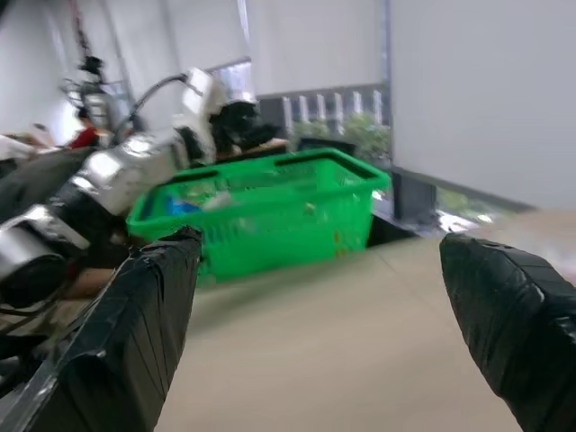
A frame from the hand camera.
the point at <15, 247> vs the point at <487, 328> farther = point at <15, 247>
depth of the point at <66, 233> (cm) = 34.8
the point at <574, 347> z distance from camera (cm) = 5.6
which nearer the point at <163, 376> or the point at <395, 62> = point at <163, 376>
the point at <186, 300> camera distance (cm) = 8.8
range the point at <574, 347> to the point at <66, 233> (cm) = 39.2
